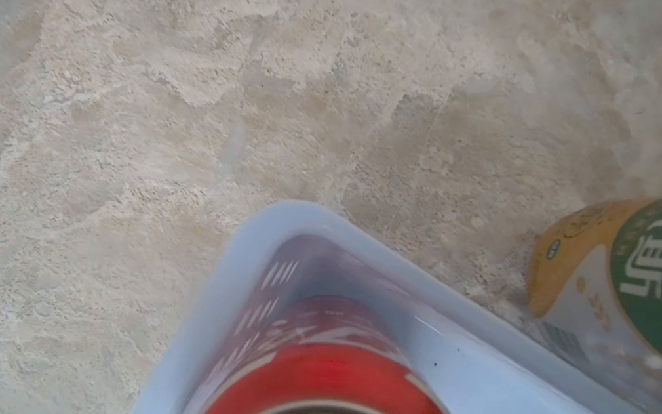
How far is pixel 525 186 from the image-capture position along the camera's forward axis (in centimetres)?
20.0

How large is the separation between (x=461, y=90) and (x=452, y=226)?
2.31 inches

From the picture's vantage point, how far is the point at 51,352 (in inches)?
7.80

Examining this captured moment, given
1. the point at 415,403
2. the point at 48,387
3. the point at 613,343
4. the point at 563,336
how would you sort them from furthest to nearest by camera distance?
the point at 48,387, the point at 563,336, the point at 613,343, the point at 415,403

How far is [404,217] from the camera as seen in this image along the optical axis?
200 millimetres

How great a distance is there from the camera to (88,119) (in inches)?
8.10

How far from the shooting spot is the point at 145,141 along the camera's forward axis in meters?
0.204

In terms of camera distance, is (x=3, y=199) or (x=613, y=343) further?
(x=3, y=199)

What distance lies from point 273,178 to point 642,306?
142 millimetres

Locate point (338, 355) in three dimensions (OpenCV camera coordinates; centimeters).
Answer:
(0.1, 2.8, 9.1)

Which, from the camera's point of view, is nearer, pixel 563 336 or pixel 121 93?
pixel 563 336

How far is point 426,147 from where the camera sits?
20.2 centimetres

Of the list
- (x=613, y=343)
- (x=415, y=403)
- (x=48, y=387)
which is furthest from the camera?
(x=48, y=387)

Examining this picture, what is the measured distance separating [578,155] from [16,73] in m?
0.266

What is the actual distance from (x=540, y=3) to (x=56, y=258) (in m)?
0.250

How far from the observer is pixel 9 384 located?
0.197 metres

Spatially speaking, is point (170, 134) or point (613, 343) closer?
point (613, 343)

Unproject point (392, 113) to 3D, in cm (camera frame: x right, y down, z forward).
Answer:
(2.8, -4.0, 20.3)

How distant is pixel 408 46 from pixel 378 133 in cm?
4.1

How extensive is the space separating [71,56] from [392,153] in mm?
159

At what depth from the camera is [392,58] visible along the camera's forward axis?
0.205 metres

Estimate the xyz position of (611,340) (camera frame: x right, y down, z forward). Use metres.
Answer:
(0.080, 0.035, 0.129)

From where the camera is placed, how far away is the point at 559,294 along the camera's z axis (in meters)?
0.161
